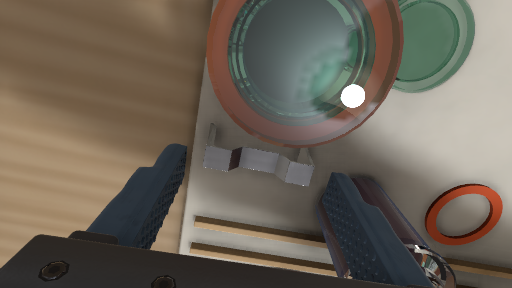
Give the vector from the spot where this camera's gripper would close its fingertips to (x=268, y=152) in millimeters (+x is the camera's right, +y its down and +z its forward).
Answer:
(7, -12, 13)

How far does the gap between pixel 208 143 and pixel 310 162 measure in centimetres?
6.1

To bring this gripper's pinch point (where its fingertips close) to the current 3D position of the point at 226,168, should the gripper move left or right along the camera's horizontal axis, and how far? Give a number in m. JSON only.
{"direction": "left", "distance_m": 0.018}

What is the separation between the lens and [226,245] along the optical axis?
23.2 cm

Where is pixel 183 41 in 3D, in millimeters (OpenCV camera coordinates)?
(-47, -67, 177)

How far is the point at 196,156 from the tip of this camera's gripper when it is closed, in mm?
65

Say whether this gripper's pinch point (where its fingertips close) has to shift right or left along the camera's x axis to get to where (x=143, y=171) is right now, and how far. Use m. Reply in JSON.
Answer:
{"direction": "left", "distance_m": 0.047}

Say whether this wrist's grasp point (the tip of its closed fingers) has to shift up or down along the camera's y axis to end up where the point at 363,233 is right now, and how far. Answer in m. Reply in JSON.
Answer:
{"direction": "down", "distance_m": 0.018}

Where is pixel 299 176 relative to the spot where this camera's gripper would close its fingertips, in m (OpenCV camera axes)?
(0.025, 0.002, 0.010)

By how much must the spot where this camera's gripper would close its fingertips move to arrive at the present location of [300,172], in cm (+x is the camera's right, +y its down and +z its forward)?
(2.5, 0.0, 0.9)

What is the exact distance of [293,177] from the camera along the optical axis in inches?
6.37

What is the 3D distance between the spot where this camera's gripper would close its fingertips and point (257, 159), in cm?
1.6

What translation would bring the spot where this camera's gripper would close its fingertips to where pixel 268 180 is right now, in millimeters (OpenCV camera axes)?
(9, 11, 56)

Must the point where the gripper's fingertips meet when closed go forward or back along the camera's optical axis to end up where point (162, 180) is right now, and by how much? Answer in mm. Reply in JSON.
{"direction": "back", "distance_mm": 42}

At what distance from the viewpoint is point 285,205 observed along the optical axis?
216mm

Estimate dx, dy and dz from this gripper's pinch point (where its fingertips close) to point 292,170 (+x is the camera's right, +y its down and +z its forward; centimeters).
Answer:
(2.0, -0.1, 0.8)

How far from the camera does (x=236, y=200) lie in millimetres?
214

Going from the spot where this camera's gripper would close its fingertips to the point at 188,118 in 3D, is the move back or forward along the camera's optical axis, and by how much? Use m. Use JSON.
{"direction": "forward", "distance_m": 0.045}
